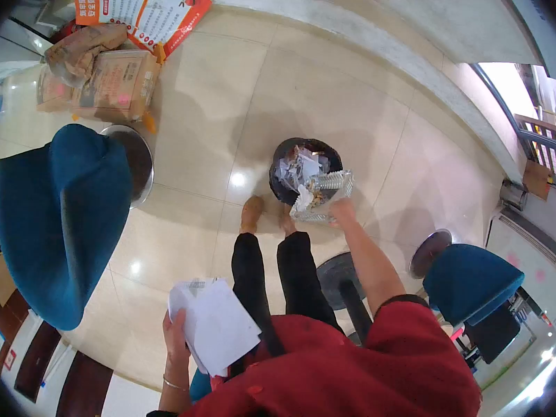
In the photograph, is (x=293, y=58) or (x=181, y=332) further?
(x=293, y=58)

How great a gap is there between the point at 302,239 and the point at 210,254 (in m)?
0.585

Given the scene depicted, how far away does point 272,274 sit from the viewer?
2.674ft

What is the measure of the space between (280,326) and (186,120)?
920 millimetres

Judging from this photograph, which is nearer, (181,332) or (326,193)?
(181,332)

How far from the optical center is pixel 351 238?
0.458 meters

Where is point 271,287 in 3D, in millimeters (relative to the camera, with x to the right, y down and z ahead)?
(-23, 301, 774)

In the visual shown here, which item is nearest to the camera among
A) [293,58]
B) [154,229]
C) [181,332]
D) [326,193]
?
[181,332]

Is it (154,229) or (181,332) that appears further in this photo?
(154,229)

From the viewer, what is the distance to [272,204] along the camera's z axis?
42.64 inches

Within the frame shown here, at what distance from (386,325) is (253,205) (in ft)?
2.841

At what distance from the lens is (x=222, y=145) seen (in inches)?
37.13

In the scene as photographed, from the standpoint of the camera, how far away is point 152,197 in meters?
1.053

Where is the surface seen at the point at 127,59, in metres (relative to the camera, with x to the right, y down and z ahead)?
(-0.644, -0.632, 0.572)

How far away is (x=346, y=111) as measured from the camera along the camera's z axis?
2.979ft

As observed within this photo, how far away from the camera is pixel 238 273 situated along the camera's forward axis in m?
0.761

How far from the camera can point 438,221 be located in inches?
48.60

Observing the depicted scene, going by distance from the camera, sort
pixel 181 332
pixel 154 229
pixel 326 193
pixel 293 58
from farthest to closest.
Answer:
pixel 154 229
pixel 293 58
pixel 326 193
pixel 181 332

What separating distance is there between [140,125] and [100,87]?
11.73 inches

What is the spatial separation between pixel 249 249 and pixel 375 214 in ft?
2.491

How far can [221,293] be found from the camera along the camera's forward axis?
0.385 meters

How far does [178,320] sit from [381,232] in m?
1.202

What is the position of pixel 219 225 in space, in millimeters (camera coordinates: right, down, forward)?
(-312, 90, 1111)
